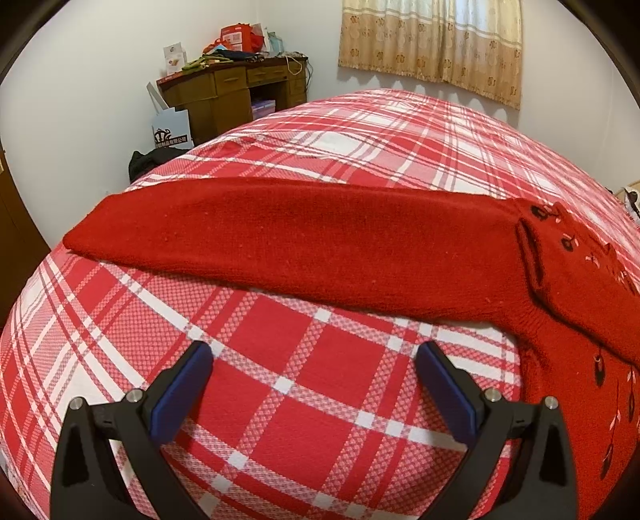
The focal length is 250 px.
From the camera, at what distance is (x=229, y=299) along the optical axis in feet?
0.404

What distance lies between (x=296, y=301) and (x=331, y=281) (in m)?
0.022

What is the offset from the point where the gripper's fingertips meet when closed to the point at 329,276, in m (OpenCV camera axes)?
(0.010, -0.033, 0.001)

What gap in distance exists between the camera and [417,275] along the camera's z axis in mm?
130

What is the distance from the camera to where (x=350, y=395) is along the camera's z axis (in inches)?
3.66

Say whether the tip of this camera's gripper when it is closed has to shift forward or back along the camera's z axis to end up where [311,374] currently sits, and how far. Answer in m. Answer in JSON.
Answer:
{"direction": "back", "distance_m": 0.031}

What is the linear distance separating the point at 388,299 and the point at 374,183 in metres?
0.123

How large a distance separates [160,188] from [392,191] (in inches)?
8.36

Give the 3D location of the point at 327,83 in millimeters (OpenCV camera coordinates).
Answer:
(139, -1624, 1627)

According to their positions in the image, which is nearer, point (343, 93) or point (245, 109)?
point (245, 109)

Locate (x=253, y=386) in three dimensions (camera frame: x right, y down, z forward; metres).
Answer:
(-0.025, 0.048, 0.095)

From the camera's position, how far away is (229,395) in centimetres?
9.1

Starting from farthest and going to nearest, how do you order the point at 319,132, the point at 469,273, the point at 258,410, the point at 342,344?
the point at 319,132 > the point at 469,273 > the point at 342,344 > the point at 258,410

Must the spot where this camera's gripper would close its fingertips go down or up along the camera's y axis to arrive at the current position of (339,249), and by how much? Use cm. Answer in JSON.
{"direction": "up", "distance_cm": 4.8}

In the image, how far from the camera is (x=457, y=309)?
0.378 feet

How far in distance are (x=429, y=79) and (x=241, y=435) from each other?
2.050 m

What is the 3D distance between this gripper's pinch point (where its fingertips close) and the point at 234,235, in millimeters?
77

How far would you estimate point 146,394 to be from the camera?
62 mm

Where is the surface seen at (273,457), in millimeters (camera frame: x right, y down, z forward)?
(-15, 72, 75)

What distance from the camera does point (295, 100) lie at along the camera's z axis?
1.645 meters

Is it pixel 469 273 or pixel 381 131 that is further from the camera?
pixel 381 131

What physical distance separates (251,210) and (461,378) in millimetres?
151

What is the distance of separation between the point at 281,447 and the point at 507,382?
0.375 ft

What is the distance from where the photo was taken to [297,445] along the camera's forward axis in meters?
0.079

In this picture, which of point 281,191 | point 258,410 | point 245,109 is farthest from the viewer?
point 245,109

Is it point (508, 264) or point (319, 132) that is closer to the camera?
point (508, 264)

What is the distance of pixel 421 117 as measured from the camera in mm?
423
